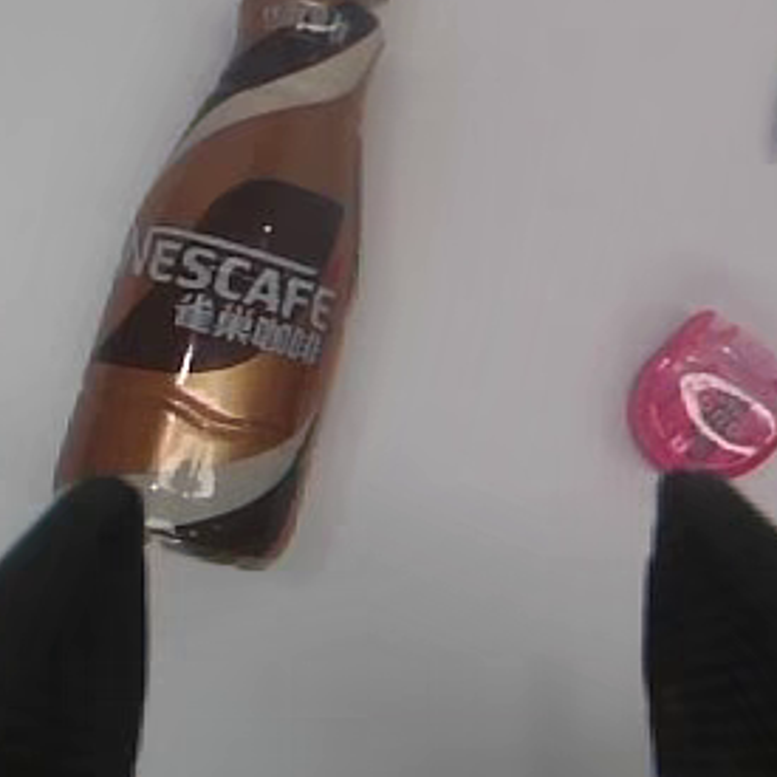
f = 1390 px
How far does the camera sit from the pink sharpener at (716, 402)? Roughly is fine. 35 cm
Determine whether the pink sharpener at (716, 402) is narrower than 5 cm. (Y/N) Y
